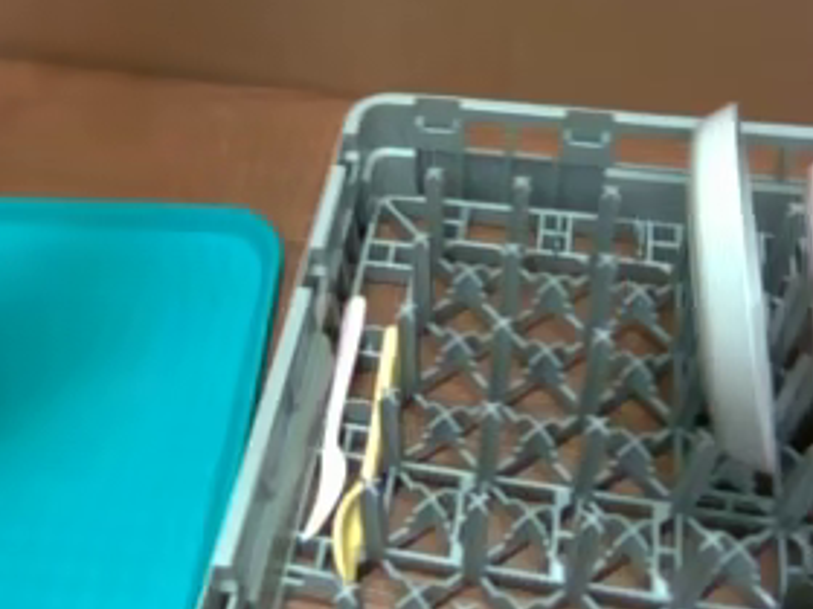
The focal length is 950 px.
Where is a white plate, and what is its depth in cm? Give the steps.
Pixel: (727, 274)
Edge pixels: (710, 117), (747, 463)
Span in the image = sqrt((747 - 710)^2 + (463 - 117)^2) = 348 px
True span: about 15.6 cm
Distance from the camera = focal length * true span / span in the image = 950 * 15.6 / 348 = 42.6 cm
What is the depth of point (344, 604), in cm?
46.7
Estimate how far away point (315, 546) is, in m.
0.511
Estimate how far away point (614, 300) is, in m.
0.604
